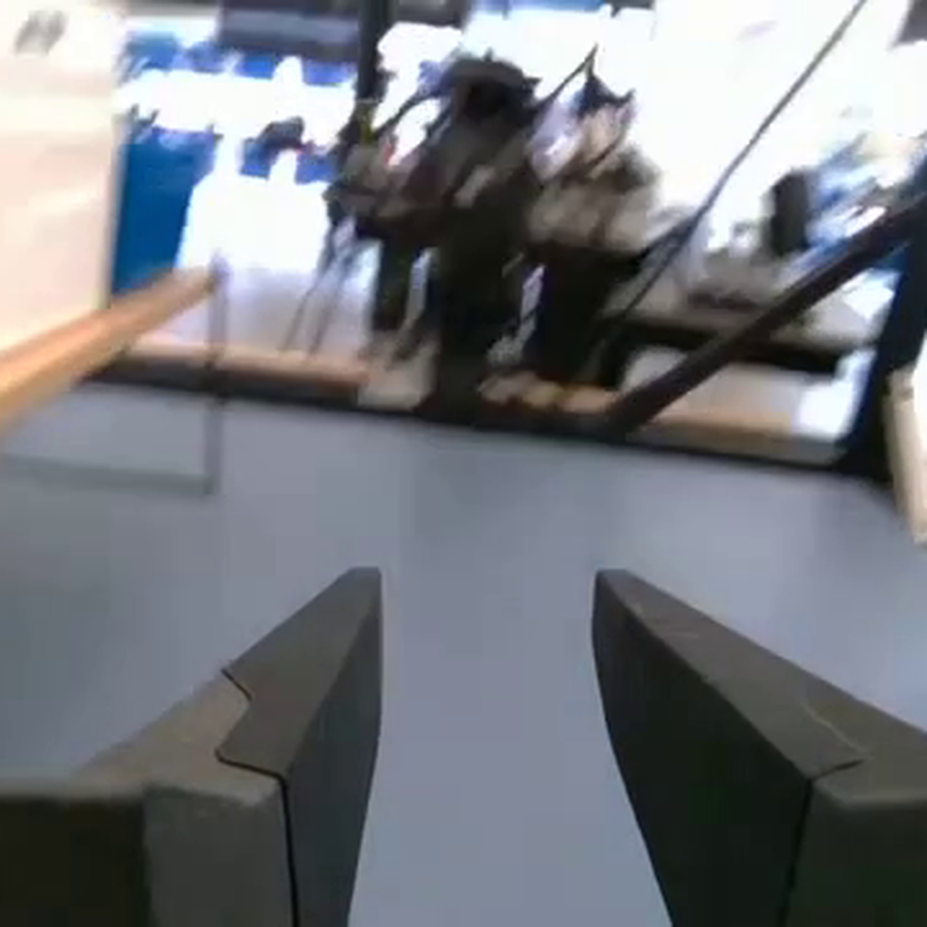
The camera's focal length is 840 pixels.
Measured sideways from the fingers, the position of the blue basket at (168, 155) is 0.140 meters left.
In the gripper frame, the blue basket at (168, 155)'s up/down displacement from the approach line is 0.063 meters up.
